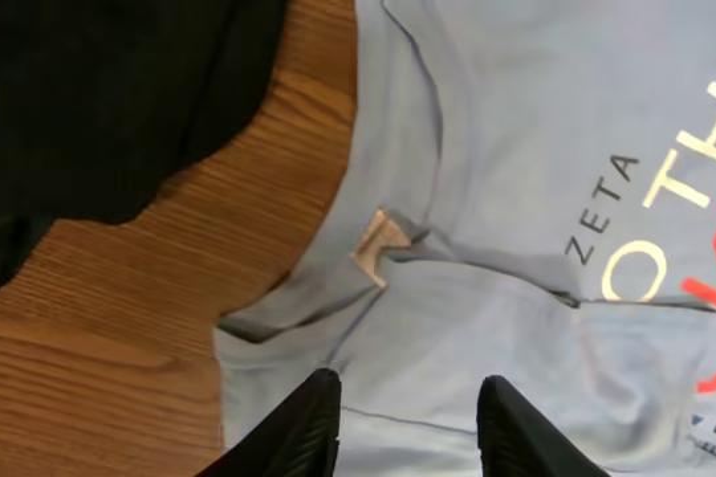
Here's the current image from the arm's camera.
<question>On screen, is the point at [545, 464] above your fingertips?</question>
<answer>no</answer>
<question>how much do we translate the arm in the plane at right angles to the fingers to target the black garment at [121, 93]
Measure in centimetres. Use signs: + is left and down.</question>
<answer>(10.7, -5.2)</answer>
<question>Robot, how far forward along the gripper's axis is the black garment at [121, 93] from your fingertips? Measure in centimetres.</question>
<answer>9.4</answer>
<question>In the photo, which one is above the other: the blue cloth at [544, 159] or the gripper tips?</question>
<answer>the blue cloth at [544, 159]</answer>
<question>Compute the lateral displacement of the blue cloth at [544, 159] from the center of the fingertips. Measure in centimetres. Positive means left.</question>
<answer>-6.5</answer>
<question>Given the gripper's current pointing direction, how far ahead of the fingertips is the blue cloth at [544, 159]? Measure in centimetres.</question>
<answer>13.8</answer>
